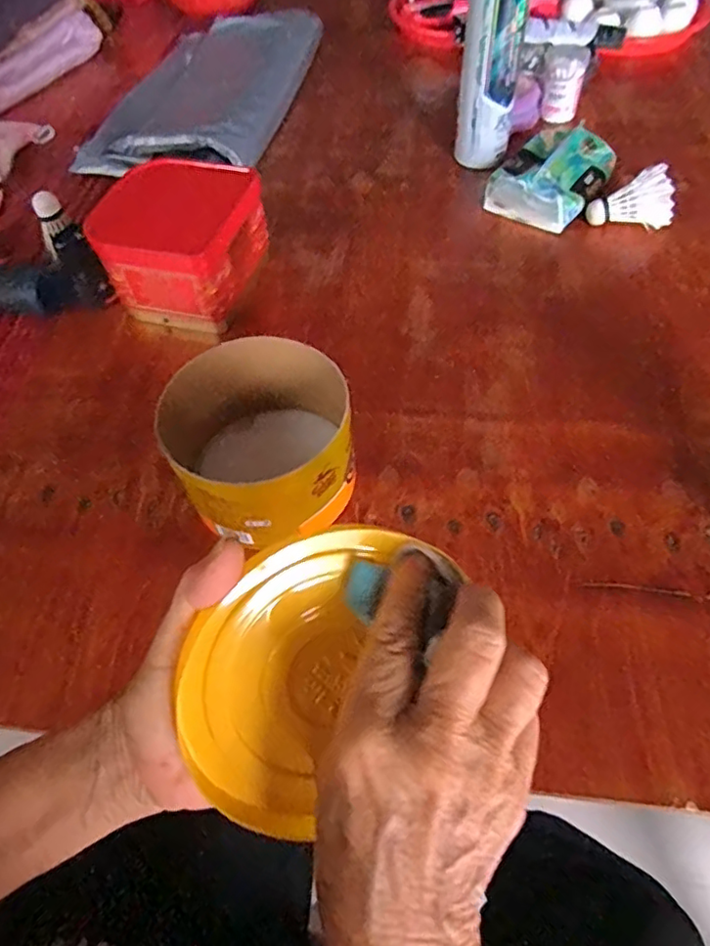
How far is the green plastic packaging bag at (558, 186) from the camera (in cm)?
68.8
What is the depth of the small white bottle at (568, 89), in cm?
78.7
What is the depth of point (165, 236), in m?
0.552
